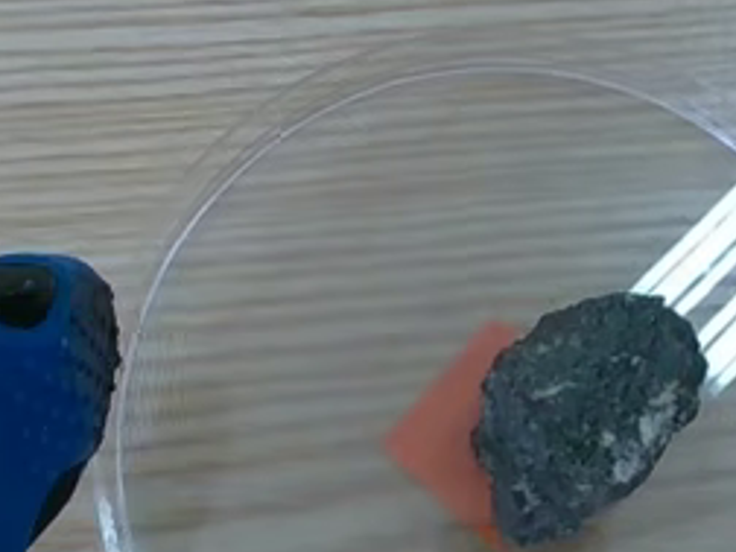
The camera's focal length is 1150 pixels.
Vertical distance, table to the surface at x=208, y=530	0.0 centimetres
